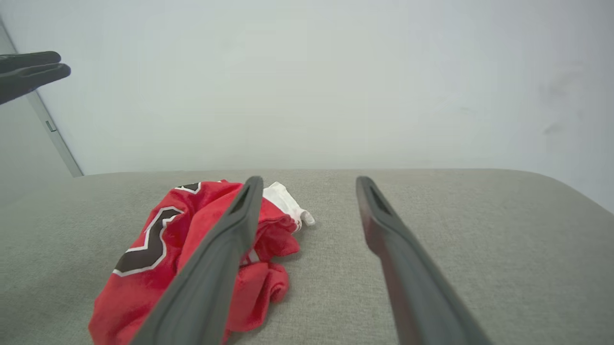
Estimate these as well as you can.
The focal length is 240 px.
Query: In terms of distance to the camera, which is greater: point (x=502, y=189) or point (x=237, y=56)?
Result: Point (x=237, y=56) is further away.
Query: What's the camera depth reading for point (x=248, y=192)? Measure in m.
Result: Somewhere near 0.097 meters.
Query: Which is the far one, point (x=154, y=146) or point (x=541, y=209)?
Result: Point (x=154, y=146) is more distant.
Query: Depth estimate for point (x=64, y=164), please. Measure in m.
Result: Roughly 0.754 meters.
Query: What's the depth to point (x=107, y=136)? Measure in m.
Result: It's about 0.716 meters away.
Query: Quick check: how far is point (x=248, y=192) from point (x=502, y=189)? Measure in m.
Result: About 0.413 meters apart.
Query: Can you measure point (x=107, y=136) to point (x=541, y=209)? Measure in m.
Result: My estimate is 1.044 meters.
